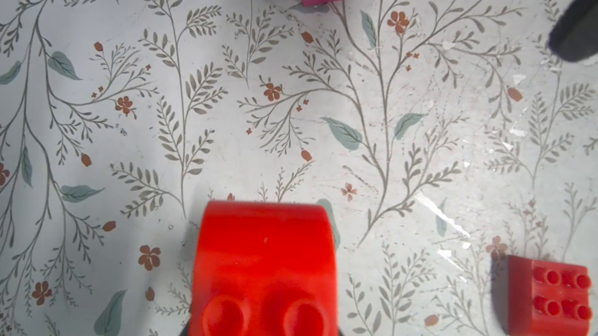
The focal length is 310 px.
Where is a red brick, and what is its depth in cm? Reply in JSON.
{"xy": [263, 305], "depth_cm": 6.7}
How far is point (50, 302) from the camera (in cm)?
21.8
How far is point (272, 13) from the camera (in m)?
0.238
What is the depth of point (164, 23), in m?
0.242
